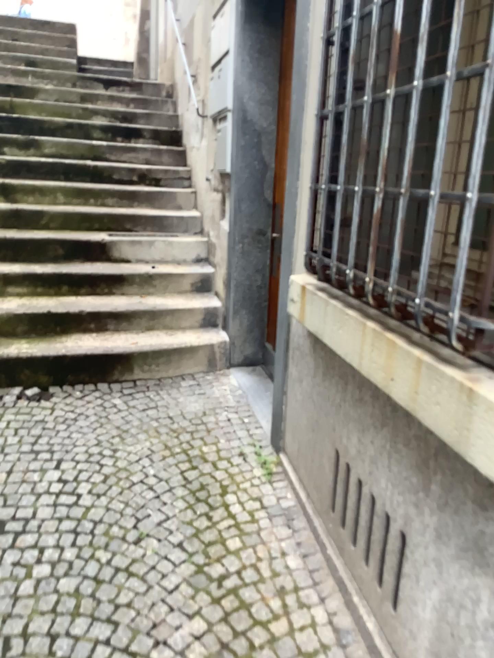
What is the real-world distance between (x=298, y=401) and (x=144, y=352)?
142 cm

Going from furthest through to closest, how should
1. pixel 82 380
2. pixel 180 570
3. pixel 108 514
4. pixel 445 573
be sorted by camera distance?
pixel 82 380 → pixel 108 514 → pixel 180 570 → pixel 445 573

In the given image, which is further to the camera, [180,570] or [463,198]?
[180,570]

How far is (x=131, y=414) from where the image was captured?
2.64m

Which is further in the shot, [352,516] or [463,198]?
[352,516]

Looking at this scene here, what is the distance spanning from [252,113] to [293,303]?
4.90 ft

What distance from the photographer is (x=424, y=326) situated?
3.67 ft

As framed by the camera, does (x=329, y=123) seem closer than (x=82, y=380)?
Yes

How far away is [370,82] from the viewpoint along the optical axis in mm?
1269

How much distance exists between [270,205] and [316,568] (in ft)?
6.24

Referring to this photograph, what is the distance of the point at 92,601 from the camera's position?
1558 millimetres

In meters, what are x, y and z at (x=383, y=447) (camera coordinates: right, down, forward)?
(0.34, 0.32, 1.35)

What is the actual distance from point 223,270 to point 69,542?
2.00 metres

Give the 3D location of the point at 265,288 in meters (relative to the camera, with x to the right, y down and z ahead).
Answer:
(0.11, -0.19, 3.09)

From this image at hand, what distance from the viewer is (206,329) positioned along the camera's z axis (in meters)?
3.34

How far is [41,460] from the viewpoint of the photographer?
2219 millimetres

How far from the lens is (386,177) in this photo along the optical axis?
3.94 feet

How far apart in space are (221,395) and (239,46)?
1.89m

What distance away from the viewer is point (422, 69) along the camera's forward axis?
102cm

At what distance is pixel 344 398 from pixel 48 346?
1.86 meters

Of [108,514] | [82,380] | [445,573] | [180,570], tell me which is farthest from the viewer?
[82,380]

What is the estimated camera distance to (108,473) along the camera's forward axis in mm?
2146

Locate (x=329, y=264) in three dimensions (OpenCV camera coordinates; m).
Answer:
(0.24, -0.17, 1.57)
